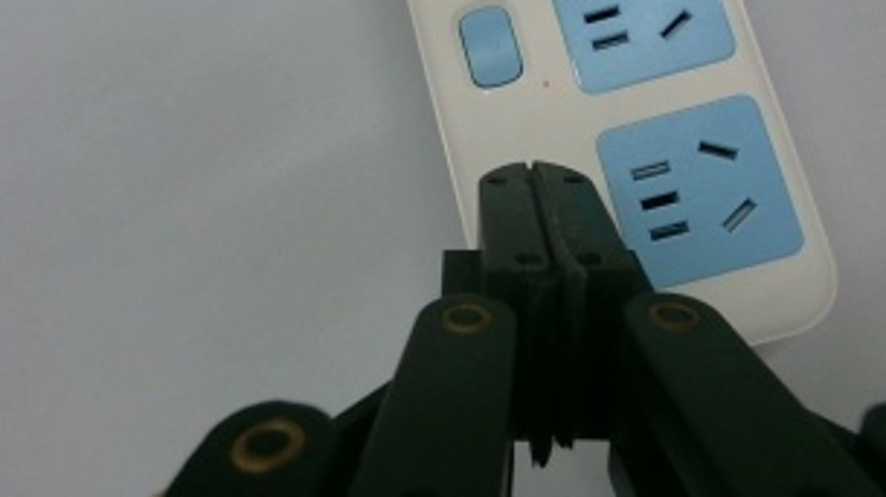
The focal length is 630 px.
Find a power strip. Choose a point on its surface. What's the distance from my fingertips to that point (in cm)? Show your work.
Where the fingertips would meet: pixel (533, 213), depth ≈ 11.4 cm
Power strip: pixel (596, 71), depth ≈ 13.6 cm
Forward = object depth − fingertip depth = 13.6 − 11.4 = 2.2 cm
Right of the fingertips ≈ 1.6 cm
Down from the fingertips ≈ -2.9 cm
Straight-line distance = √(forward² + right² + down²) = √(2.2² + 1.6² + (-2.9)²) = 4.0 cm
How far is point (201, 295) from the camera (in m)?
0.168
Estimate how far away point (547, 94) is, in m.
0.136
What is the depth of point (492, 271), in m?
0.078
